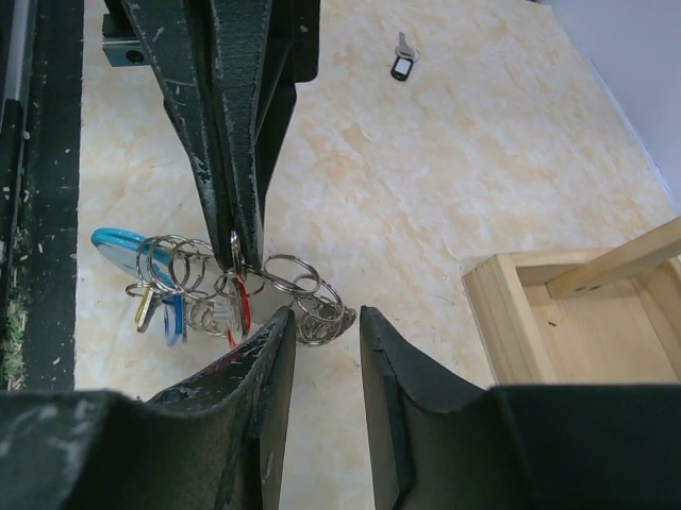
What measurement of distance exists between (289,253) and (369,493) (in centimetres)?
18.5

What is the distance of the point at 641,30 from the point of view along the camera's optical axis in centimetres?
59.9

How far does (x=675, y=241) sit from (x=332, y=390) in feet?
0.902

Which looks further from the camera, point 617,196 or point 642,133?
point 642,133

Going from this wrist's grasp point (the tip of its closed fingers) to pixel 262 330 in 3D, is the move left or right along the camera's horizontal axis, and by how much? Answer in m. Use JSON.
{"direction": "left", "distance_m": 0.018}

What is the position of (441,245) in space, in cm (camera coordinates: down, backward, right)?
(-1.2, -39.7, 9.6)

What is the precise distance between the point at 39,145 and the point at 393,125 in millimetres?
324

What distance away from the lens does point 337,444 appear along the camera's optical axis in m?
0.287

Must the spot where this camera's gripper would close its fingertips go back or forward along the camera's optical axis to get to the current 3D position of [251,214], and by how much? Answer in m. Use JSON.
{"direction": "back", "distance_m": 0.024}

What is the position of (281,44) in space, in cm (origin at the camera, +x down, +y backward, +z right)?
(-7.4, -14.2, -2.0)

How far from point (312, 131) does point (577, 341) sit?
32.5 centimetres

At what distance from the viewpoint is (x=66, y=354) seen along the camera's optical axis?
261 millimetres

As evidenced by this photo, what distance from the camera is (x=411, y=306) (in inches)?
14.00

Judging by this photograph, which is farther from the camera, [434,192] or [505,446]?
[434,192]

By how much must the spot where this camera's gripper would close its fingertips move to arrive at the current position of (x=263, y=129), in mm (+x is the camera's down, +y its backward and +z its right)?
(-68, -5, -25)

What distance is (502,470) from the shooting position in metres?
0.035

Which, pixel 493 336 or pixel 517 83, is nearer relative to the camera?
pixel 493 336

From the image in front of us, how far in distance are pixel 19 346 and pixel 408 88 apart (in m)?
0.442

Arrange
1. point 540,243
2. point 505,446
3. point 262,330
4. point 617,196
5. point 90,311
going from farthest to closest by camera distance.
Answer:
point 617,196, point 540,243, point 90,311, point 262,330, point 505,446

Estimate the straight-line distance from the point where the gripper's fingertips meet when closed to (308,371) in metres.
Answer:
0.167

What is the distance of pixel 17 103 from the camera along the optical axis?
317 millimetres

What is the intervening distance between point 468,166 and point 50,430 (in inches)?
18.66

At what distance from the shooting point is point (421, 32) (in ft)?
1.802

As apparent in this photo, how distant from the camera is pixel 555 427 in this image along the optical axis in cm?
3.2

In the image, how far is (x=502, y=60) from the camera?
588 mm

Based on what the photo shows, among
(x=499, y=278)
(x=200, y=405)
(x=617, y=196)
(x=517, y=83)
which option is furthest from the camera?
(x=517, y=83)

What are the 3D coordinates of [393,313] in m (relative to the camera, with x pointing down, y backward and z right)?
(0.046, -0.346, 0.044)
